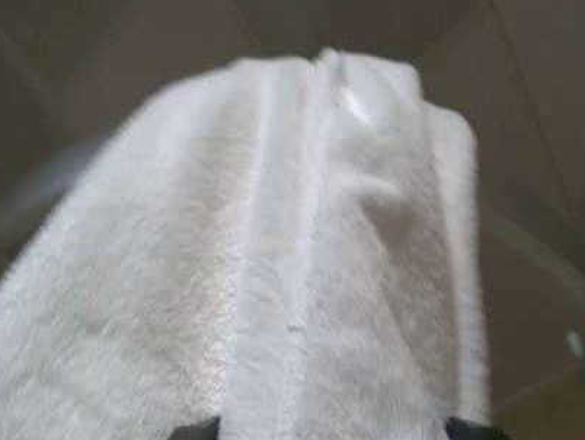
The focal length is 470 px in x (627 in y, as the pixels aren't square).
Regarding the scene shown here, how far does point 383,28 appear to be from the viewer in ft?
2.279

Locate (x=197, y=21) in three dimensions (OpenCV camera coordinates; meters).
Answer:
(-0.139, -0.215, 0.716)

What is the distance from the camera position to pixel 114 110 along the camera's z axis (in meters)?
0.779

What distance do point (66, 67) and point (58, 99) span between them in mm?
45

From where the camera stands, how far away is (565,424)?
0.871 meters

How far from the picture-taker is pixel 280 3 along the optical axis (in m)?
0.695

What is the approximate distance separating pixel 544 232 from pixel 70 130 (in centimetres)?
71.8

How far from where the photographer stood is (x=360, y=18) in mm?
692

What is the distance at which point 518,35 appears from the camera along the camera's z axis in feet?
2.238

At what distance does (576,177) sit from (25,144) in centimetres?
90.7

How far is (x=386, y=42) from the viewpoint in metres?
0.703

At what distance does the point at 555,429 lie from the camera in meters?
0.877

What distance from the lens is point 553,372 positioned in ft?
2.980

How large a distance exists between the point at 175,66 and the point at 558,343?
79.1cm

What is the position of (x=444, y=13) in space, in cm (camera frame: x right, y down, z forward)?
(21.4, -21.6, 67.9)

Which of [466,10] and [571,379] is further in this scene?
[571,379]

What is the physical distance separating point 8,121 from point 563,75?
869 millimetres

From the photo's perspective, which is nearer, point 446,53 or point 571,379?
point 446,53

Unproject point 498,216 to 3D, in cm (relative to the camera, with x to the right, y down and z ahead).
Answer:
(16.9, -0.2, 38.4)

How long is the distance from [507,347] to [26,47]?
91.1cm
